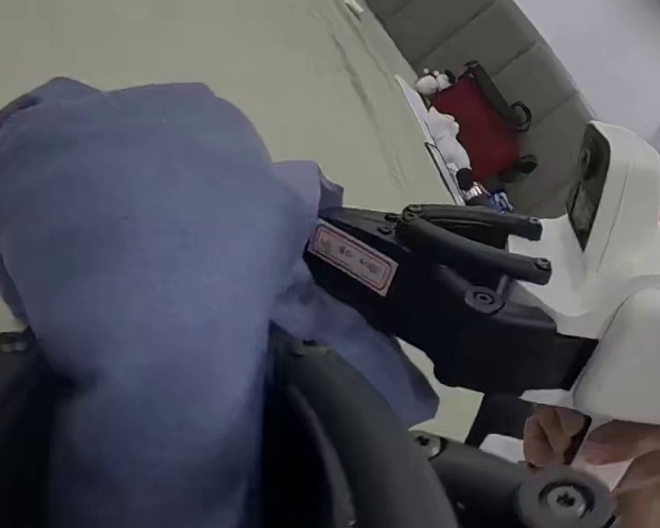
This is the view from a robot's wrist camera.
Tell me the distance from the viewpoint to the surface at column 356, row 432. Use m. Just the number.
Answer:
0.081
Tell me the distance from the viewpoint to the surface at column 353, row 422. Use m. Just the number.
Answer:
0.083
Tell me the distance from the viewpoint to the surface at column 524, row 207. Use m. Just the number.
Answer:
1.126
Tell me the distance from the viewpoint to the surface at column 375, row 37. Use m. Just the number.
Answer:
1.002
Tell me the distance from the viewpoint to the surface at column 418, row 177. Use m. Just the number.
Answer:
0.671
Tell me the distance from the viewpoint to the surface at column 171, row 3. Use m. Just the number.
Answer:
0.293
